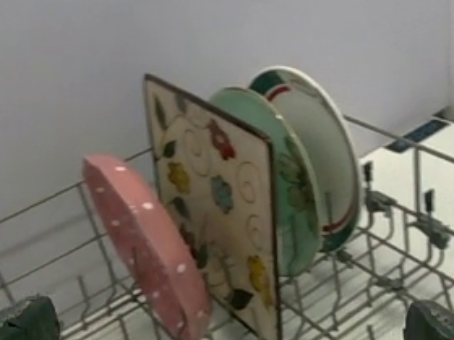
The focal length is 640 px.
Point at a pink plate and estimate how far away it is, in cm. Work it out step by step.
Pixel: (149, 243)
Endpoints: (102, 156), (200, 338)
Size in pixels = sqrt((200 - 102)^2 + (338 - 156)^2) = 207 px
Physical size: about 17.3 cm
Distance from the camera = focal length * physical size / size in pixels = 640 * 17.3 / 207 = 53.5 cm
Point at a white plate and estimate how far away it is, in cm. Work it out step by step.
Pixel: (289, 89)
Endpoints: (280, 66), (353, 228)
Size in pixels = sqrt((353 - 280)^2 + (228 - 66)^2) = 178 px
Physical size: about 17.2 cm
Distance from the camera = focal length * physical size / size in pixels = 640 * 17.2 / 178 = 61.8 cm
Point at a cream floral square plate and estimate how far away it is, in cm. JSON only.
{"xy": [214, 162], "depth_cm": 55.5}
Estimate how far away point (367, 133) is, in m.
0.902
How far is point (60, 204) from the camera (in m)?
0.663
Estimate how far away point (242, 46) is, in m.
0.722
